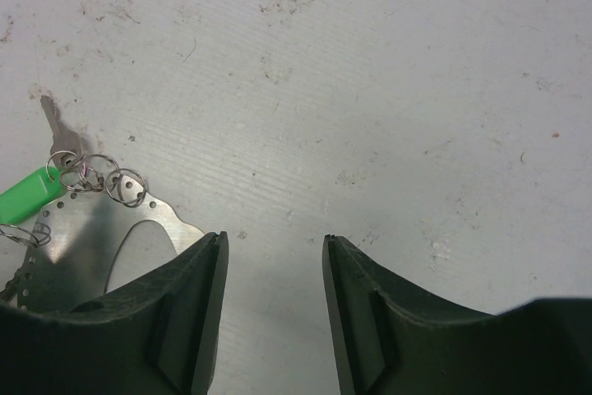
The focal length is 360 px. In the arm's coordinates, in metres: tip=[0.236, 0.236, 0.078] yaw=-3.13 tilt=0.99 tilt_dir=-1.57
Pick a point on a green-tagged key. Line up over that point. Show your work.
Green-tagged key: pixel (38, 189)
Going straight down, the gripper lands at: (273, 240)
Error right in the picture ≈ -0.145 m
Error up in the picture ≈ 0.030 m
Picture right, in the arm's axes = (cos(yaw), sin(yaw)) = (cos(-3.13), sin(-3.13)) = (-1.000, -0.012)
Picture up, in the arm's axes = (-sin(yaw), cos(yaw)) = (0.012, -1.000)
Move = error right × picture right + error up × picture up = -0.145 × (-1.000, -0.012) + 0.030 × (0.012, -1.000) = (0.145, -0.028) m
Target = tip + move = (0.236, 0.236) + (0.145, -0.028) = (0.381, 0.208) m
Distance to move = √(0.145² + (-0.028)²) = 0.148 m
Lined up to begin with (within 0.02 m)? 0.148 ≥ 0.02, so no
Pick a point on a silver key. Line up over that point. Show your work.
Silver key: pixel (67, 139)
Going straight down, the gripper lands at: (273, 240)
Error right in the picture ≈ -0.132 m
Error up in the picture ≈ 0.063 m
Picture right, in the arm's axes = (cos(yaw), sin(yaw)) = (cos(-3.13), sin(-3.13)) = (-1.000, -0.012)
Picture up, in the arm's axes = (-sin(yaw), cos(yaw)) = (0.012, -1.000)
Move = error right × picture right + error up × picture up = -0.132 × (-1.000, -0.012) + 0.063 × (0.012, -1.000) = (0.133, -0.061) m
Target = tip + move = (0.236, 0.236) + (0.133, -0.061) = (0.369, 0.175) m
Distance to move = √(0.133² + (-0.061)²) = 0.146 m
Lined up to begin with (within 0.02 m)? 0.146 ≥ 0.02, so no
